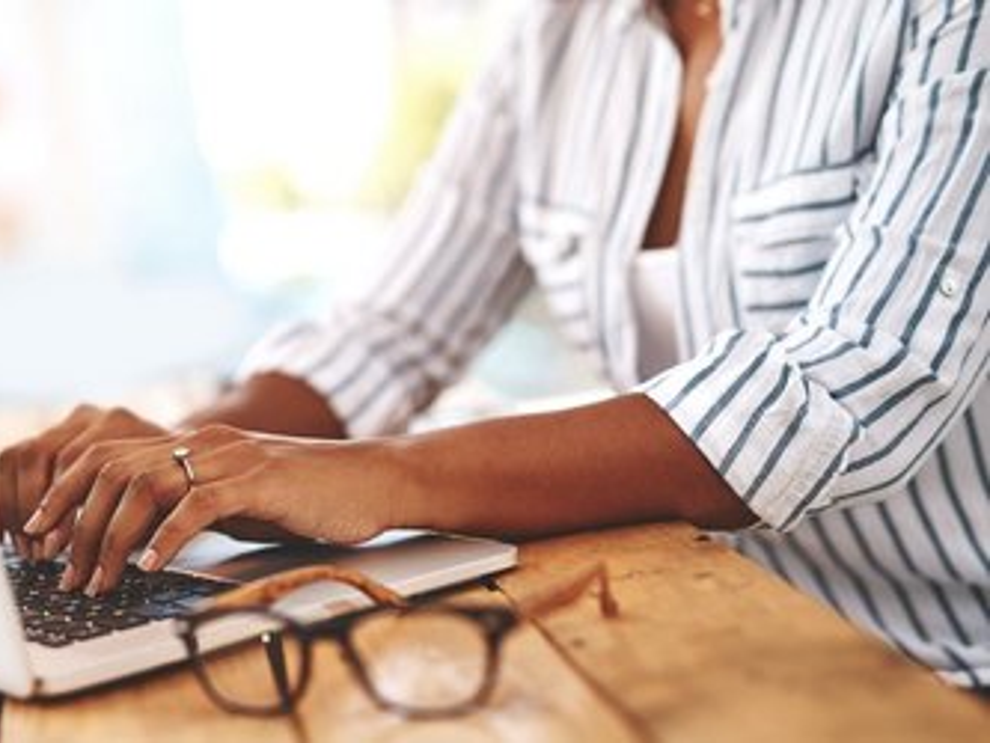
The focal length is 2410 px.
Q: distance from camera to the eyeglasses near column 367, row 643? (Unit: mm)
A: 959 mm.
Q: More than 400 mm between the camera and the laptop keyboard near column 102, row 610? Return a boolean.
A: true
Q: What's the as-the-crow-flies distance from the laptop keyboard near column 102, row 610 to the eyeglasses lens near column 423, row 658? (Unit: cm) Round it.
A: That's roughly 16 cm.
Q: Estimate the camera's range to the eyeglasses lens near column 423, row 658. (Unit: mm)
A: The camera is 936 mm from the eyeglasses lens near column 423, row 658.
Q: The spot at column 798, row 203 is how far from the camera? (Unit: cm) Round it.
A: That's 134 cm.
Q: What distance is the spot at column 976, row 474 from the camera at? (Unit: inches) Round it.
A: Somewhere near 51 in.
